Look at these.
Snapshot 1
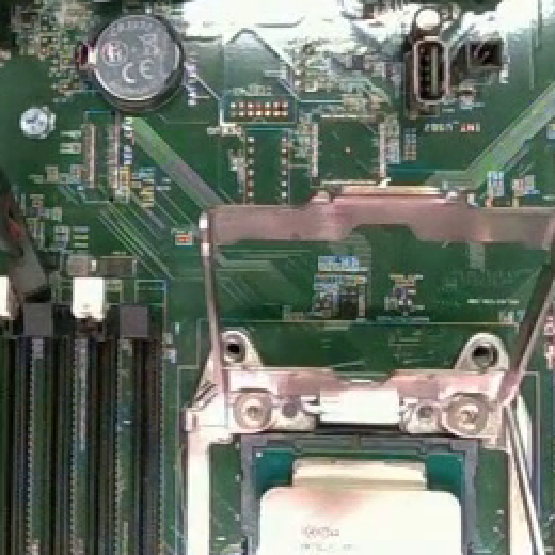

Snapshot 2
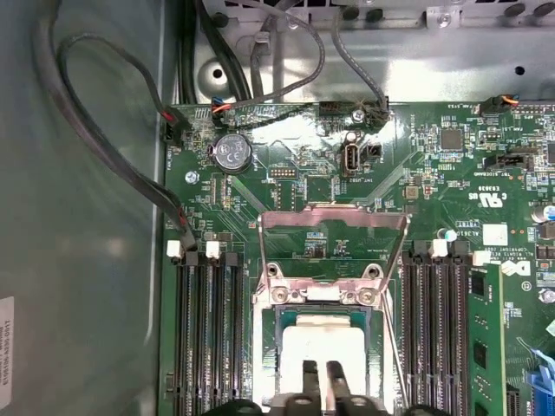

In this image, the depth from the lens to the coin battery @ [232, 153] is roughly 7.4 inches.
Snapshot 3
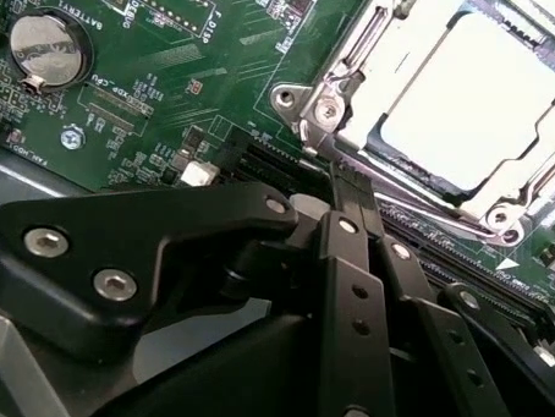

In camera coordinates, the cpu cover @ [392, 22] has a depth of 5.2 inches.
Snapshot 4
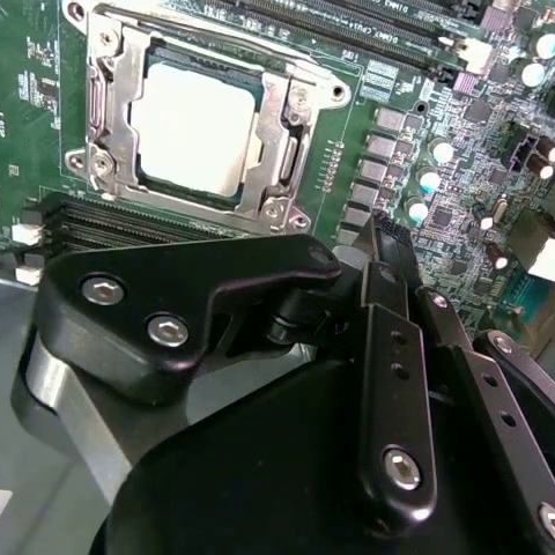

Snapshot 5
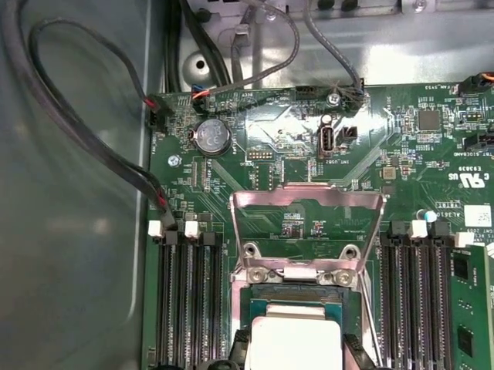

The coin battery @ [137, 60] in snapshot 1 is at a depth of 7.5 inches.
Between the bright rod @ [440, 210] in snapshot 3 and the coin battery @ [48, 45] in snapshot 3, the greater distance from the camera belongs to the bright rod.
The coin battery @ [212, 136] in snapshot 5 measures 0.8 inches across.
